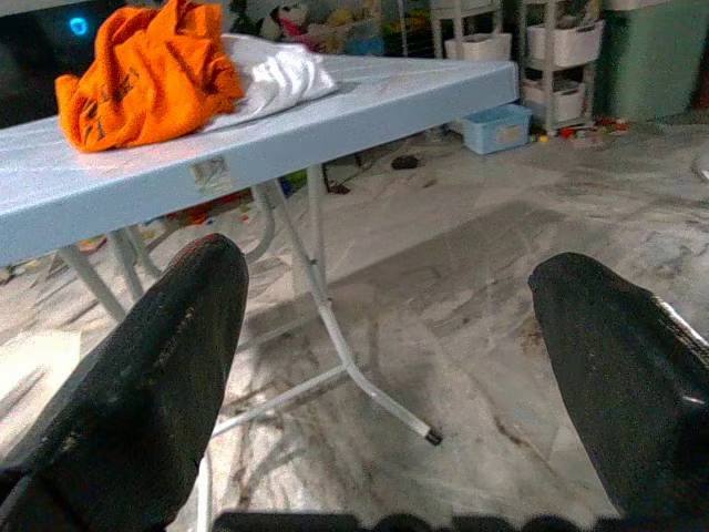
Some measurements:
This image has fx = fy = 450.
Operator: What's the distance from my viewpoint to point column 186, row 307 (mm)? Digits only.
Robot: 72
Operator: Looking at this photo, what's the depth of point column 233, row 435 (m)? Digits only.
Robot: 1.058
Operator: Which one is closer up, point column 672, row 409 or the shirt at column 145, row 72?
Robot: point column 672, row 409
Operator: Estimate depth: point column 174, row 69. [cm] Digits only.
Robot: 46.3
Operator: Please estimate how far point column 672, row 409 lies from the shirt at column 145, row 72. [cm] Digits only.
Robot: 53.9
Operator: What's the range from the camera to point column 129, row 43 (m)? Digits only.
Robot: 0.488
